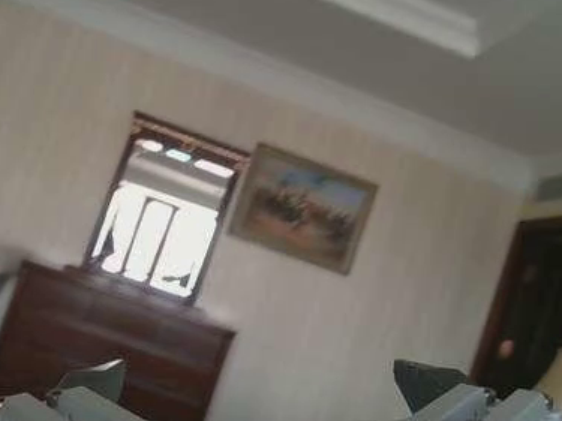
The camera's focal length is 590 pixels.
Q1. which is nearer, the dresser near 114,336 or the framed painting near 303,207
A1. The dresser is closest.

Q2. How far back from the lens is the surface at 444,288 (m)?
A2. The depth is 3.700 m.

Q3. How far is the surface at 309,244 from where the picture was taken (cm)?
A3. Around 355.2 cm.

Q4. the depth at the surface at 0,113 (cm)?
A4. Maybe 325.9 cm.

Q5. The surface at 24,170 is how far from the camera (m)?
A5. The depth is 3.261 m.

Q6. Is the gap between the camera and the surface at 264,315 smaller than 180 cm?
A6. Nope

